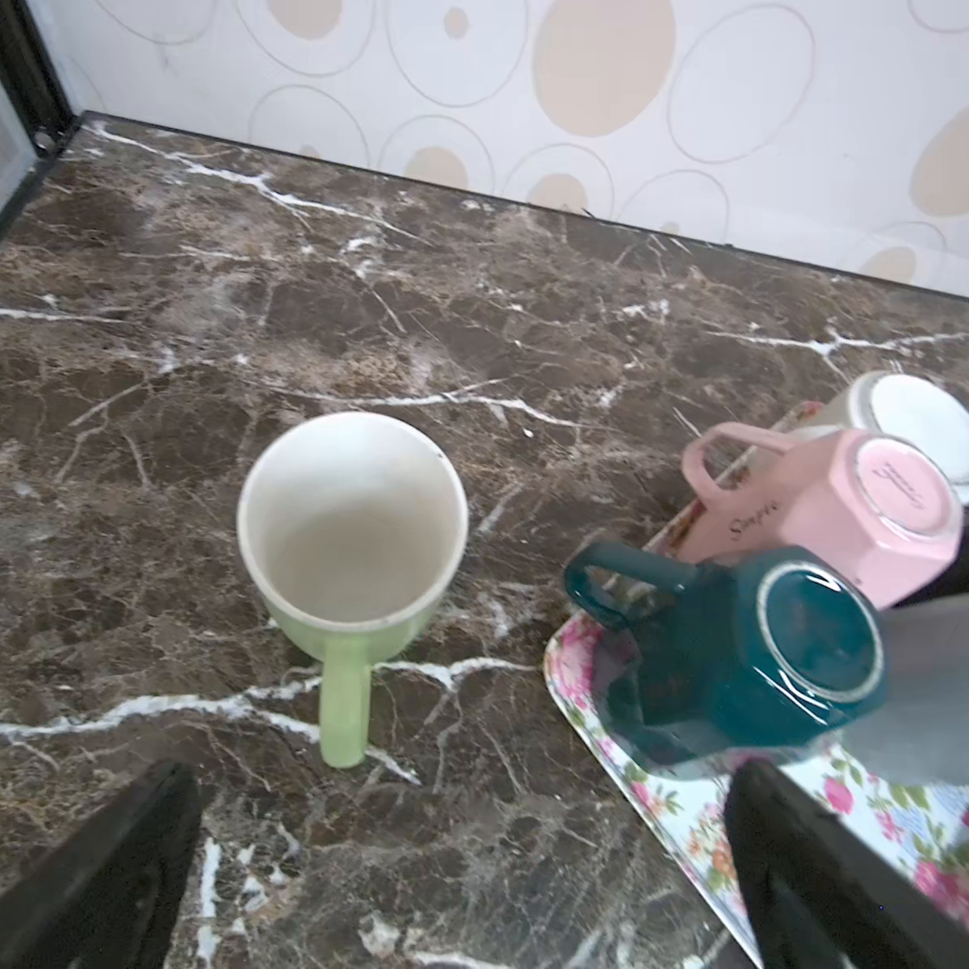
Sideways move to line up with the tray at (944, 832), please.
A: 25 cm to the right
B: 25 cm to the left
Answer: A
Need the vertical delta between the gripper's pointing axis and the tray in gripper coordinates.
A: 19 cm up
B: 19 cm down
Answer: B
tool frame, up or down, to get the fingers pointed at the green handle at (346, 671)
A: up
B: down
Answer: B
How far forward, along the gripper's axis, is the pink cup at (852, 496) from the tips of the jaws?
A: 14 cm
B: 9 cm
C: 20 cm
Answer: A
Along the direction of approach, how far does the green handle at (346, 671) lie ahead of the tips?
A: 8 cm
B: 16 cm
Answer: A
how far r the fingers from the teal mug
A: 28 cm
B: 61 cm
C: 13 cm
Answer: C
